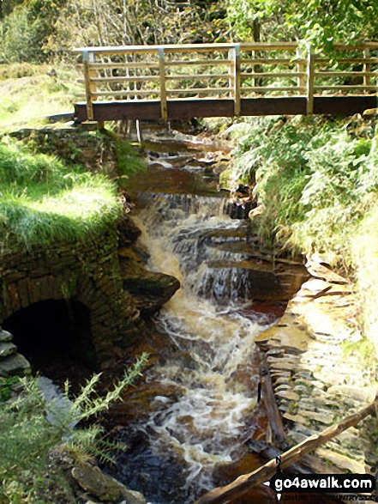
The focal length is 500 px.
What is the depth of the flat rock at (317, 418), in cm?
546.1
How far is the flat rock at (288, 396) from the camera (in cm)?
584.4
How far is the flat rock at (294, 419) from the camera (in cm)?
552.3
